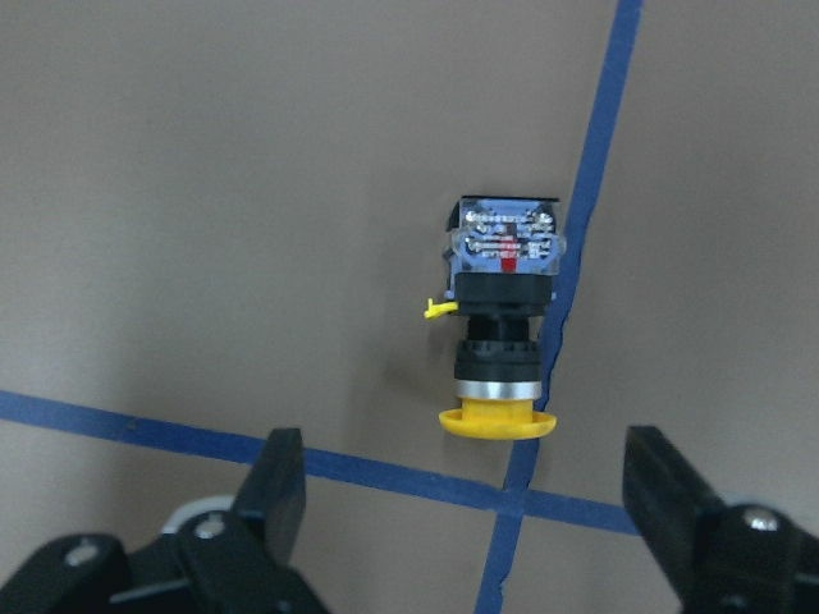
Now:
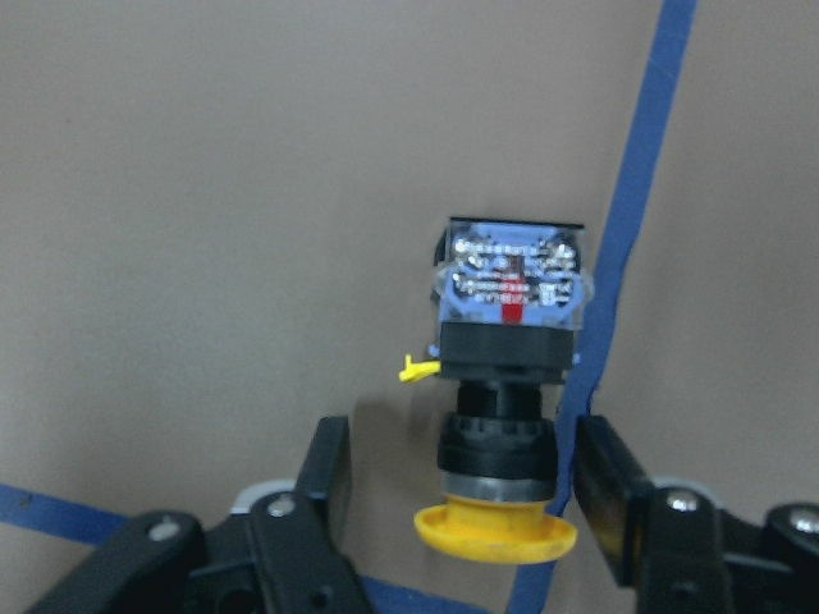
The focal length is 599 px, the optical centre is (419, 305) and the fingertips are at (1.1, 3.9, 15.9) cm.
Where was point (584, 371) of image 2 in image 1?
[557, 305]
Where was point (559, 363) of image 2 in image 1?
[542, 300]
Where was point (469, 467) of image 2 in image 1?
[480, 375]
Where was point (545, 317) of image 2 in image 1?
[532, 267]
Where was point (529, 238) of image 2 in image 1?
[519, 209]
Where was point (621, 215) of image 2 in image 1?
[583, 187]
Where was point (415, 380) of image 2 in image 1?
[436, 317]
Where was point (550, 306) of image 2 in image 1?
[536, 258]
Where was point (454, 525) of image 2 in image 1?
[470, 416]
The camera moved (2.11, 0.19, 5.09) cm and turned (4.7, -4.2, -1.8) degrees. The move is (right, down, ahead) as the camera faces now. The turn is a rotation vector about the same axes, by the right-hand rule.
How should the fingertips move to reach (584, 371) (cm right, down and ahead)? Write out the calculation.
Match in image 1: (557, 305)
Lens distortion: small
With the camera's turn undone = (557, 305) rotated by (-4.7, 4.2, 1.8) degrees = (604, 360)
Disparity in x = 604 - 584 = 20 px
Pixels from centre = 604 - 419 = 185 px
Depth = (focal length * move right - pixels from centre * move ahead) / disparity = (599 * 2.11 - 185 * 5.09) / 20 = (1263.89 - 941.65) / 20 = 322.24 / 20 = 16.1 cm
Right of the camera = (x - centre x) * depth / focal length = (584 - 419) * 16.1 / 599 = 4.4 cm
Down from the camera = (y - centre y) * depth / focal length = (371 - 305) * 16.1 / 599 = 1.8 cm
Offset = (right, down, depth) - fingertips = (4.4, 1.8, 16.1) - (1.1, 3.9, 15.9) = (3.3, -2.1, 0.2) cm
Would the fingertips close on that exact spot? no
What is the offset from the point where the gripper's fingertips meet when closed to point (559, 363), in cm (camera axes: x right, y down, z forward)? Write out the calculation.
Match in image 1: (542, 300)
Lens distortion: small
With the camera's turn undone = (542, 300) rotated by (-4.7, 4.2, 1.8) degrees = (588, 354)
Disparity in x = 588 - 559 = 29 px
Pixels from centre = 588 - 419 = 169 px
Depth = (focal length * move right - pixels from centre * move ahead) / disparity = (599 * 2.11 - 169 * 5.09) / 29 = (1263.89 - 860.21) / 29 = 403.68 / 29 = 13.9 cm
Right of the camera = (x - centre x) * depth / focal length = (559 - 419) * 13.9 / 599 = 3.2 cm
Down from the camera = (y - centre y) * depth / focal length = (363 - 305) * 13.9 / 599 = 1.3 cm
Offset = (right, down, depth) - fingertips = (3.2, 1.3, 13.9) - (1.1, 3.9, 15.9) = (2.1, -2.6, -2.0) cm
Would the fingertips close on that exact spot? no
